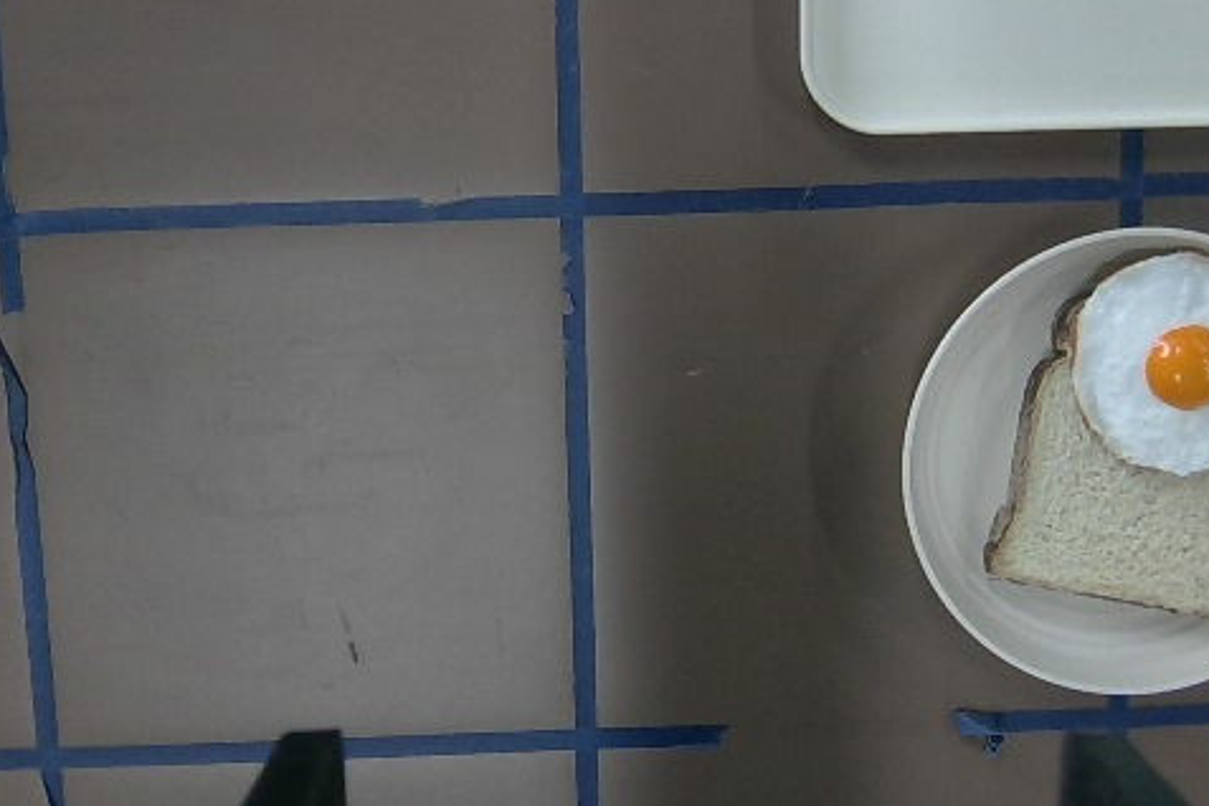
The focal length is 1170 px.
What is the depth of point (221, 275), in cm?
50.8
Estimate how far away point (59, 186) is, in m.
0.50
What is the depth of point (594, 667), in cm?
52.9
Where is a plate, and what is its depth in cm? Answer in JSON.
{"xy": [1070, 639], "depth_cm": 51.8}
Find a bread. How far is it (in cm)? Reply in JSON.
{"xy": [1093, 525], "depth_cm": 50.5}
